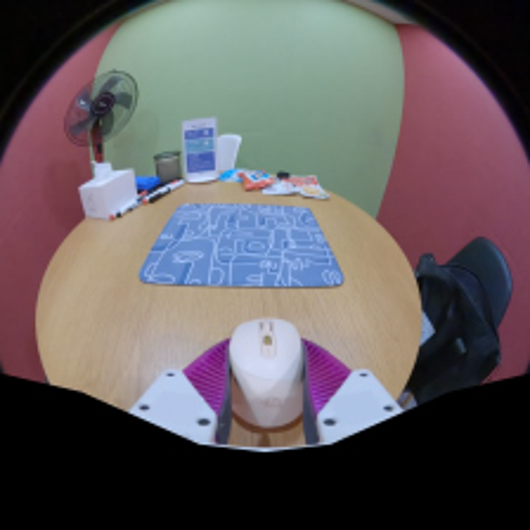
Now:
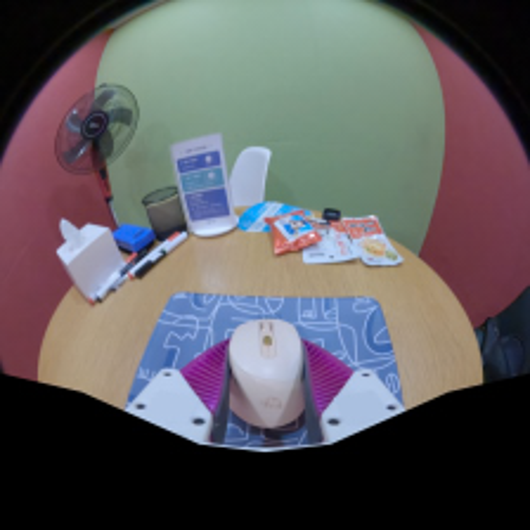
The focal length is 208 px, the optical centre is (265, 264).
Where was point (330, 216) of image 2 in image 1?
[282, 175]
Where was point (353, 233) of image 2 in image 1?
[297, 183]
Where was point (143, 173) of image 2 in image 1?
[128, 153]
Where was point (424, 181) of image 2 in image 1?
[375, 168]
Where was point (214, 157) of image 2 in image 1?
[209, 131]
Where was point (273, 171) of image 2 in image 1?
[241, 155]
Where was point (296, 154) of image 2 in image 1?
[262, 142]
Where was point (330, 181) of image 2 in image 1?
[288, 165]
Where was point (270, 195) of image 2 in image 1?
hidden
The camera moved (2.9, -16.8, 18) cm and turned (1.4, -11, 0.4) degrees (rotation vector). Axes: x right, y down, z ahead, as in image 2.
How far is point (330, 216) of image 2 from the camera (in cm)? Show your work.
In image 1: (282, 175)
Lens distortion: too large to triangulate
Depth ≈ 42.9 cm
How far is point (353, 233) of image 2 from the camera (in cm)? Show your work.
In image 1: (297, 183)
Lens distortion: too large to triangulate
Depth ≈ 38.7 cm
